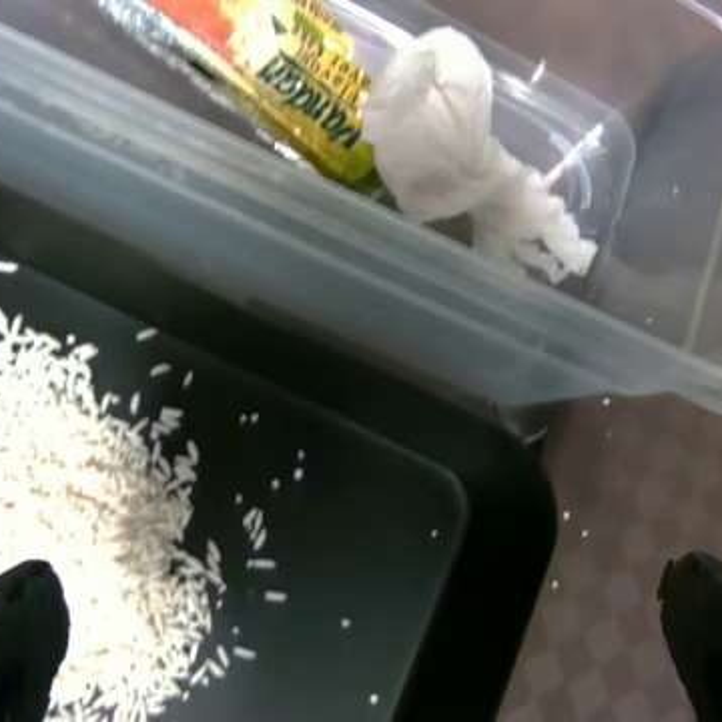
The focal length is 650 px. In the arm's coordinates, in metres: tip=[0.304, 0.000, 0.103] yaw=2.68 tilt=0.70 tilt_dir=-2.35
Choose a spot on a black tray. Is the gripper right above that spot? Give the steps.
Black tray: pixel (416, 470)
Going straight down, the gripper lands at: (264, 543)
Offset right in the image ≈ 0.049 m
Offset up in the image ≈ 0.023 m
Image right, in the arm's axes = (cos(yaw), sin(yaw)) = (cos(2.68), sin(2.68)) = (-0.895, 0.445)
Image up, in the arm's axes = (-sin(yaw), cos(yaw)) = (-0.445, -0.895)
Move = offset right * image right + offset up * image up = 0.049 * (-0.895, 0.445) + 0.023 * (-0.445, -0.895) = (-0.054, 0.001) m
Goal = tip + move = (0.304, 0.000) + (-0.054, 0.001) = (0.250, 0.001) m
Length of the move = sqrt((-0.054)^2 + 0.001^2) = 0.054 m
Lined up (within 0.02 m)? 0.054 >= 0.02, so no
